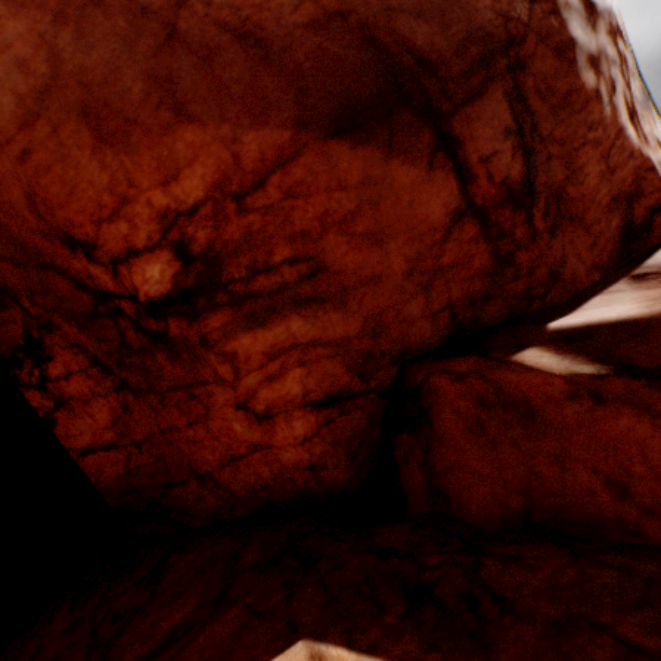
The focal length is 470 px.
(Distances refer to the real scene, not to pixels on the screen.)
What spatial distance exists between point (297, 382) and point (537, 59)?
4.60 metres

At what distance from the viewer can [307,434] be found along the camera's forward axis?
218 inches

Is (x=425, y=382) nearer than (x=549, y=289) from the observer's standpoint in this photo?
Yes

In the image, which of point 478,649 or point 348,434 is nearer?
point 478,649

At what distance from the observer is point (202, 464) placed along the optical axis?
628 cm

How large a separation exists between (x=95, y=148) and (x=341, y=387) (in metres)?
3.54

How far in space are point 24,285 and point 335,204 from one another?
3961 millimetres

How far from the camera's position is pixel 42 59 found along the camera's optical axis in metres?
4.70

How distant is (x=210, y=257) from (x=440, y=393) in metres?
2.80

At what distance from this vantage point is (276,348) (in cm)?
518

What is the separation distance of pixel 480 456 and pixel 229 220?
11.2 ft

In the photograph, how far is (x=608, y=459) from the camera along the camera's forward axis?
3977 mm

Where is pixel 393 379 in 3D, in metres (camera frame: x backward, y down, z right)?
(-6.02, 0.64, 0.82)

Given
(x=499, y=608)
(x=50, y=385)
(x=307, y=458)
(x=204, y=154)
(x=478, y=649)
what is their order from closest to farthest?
(x=478, y=649) < (x=499, y=608) < (x=204, y=154) < (x=307, y=458) < (x=50, y=385)

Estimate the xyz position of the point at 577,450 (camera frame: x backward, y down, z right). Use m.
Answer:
(-4.13, 1.09, 2.23)

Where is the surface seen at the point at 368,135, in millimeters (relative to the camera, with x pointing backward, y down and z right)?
(-4883, -2000, 397)

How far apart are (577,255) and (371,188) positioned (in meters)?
3.15

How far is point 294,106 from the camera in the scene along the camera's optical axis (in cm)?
486

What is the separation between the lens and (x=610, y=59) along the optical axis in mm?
6612

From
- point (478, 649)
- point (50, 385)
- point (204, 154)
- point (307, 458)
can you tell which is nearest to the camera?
point (478, 649)

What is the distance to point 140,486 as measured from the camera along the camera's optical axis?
6.50 meters

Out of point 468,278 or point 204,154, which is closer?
point 204,154

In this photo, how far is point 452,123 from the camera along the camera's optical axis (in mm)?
5108
